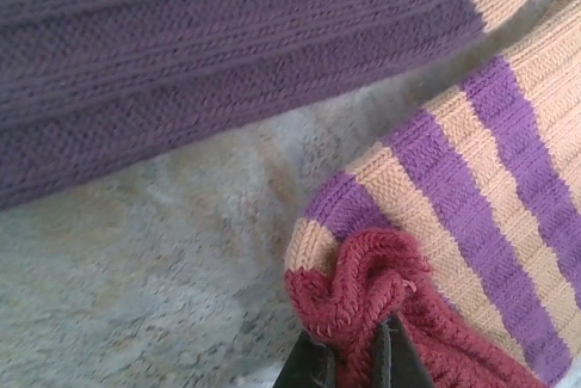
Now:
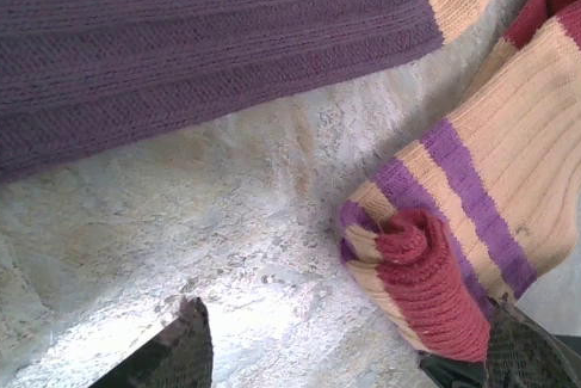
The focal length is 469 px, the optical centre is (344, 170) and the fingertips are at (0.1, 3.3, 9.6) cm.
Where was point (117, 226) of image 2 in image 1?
out of view
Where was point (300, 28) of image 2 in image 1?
[242, 22]
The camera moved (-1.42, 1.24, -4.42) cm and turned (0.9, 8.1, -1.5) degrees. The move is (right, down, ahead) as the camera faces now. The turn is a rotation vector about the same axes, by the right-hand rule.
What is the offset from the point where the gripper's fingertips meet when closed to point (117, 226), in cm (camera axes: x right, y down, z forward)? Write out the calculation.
In image 1: out of view, so can't triangulate
Estimated depth: about 10.9 cm
Right of the camera = (x - centre x) * depth / focal length = (117 - 344) * 10.9 / 469 = -5.3 cm
Down from the camera = (y - centre y) * depth / focal length = (226 - 170) * 10.9 / 469 = 1.3 cm
From the fingertips = (right, down, depth) - fingertips = (-5.3, 1.3, 10.9) - (0.1, 3.3, 9.6) = (-5.4, -2.0, 1.3) cm
Between the fingers? no
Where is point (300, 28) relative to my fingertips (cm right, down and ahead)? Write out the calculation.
In image 1: (242, 22)
Lens distortion: small
Without the rotation = (242, 22) rotated by (-0.9, -8.1, 1.5) degrees = (175, 21)
Shift in x = 175 - 300 = -125 px
Pixels from centre = 175 - 344 = -169 px
Depth = (focal length * move right - pixels from centre * move ahead) / shift = (469 * (-1.42) - (-169) * (-4.42)) / (-125) = (-665.98 - 746.98) / (-125) = -1412.96 / (-125) = 11.3 cm
Right of the camera = (x - centre x) * depth / focal length = (300 - 344) * 11.3 / 469 = -1.1 cm
Down from the camera = (y - centre y) * depth / focal length = (28 - 170) * 11.3 / 469 = -3.4 cm
From the fingertips = (right, down, depth) - fingertips = (-1.1, -3.4, 11.3) - (0.1, 3.3, 9.6) = (-1.2, -6.7, 1.7) cm
Between the fingers? no
